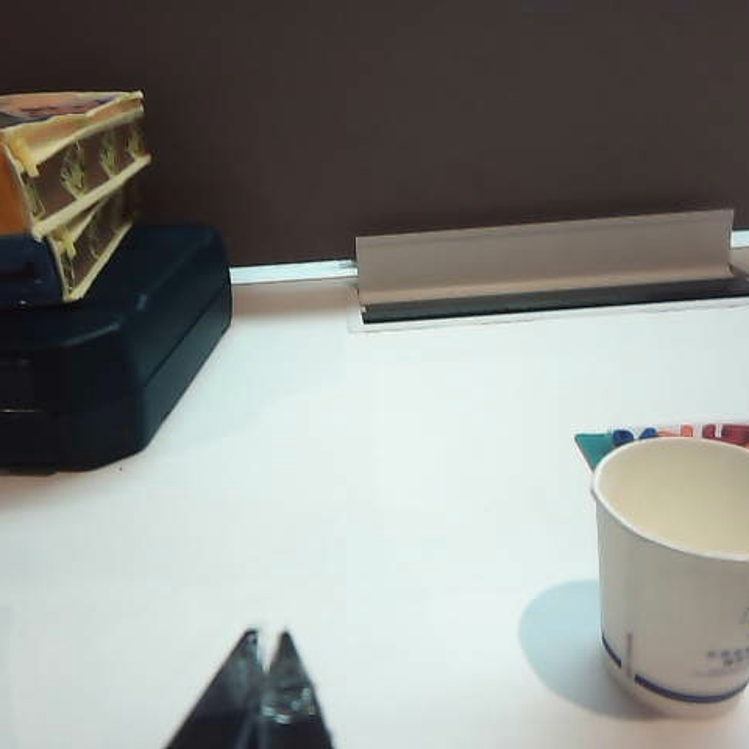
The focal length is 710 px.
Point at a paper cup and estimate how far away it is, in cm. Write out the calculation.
Location: (707, 523)
Edge pixels: (706, 440), (706, 715)
Size in the image = 715 − 440 = 275 px
Actual size ≈ 10.2 cm
Depth = focal length × actual size / size in the image = 710 × 10.2 / 275 = 26.3 cm
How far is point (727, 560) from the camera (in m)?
0.222
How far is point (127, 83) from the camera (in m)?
0.654
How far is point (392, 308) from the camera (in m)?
0.670
